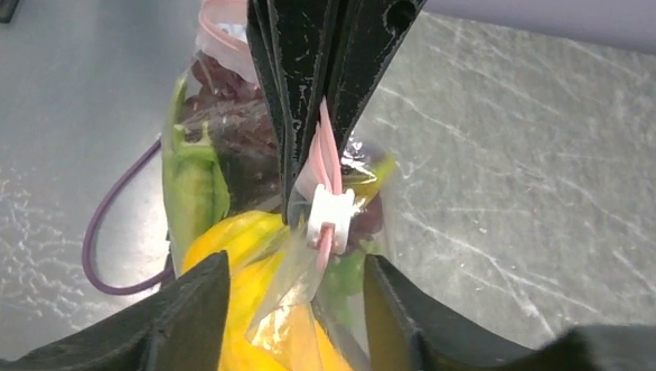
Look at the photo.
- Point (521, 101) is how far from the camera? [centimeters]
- Estimated at 63.2 cm.
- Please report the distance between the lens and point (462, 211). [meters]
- Maybe 0.553 m.
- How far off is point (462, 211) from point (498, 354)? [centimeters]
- ~49.7 cm
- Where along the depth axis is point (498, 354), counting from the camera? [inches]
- That's 2.8 in.
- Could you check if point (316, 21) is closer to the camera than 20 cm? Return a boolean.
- True
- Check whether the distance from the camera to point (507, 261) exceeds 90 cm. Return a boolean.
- False
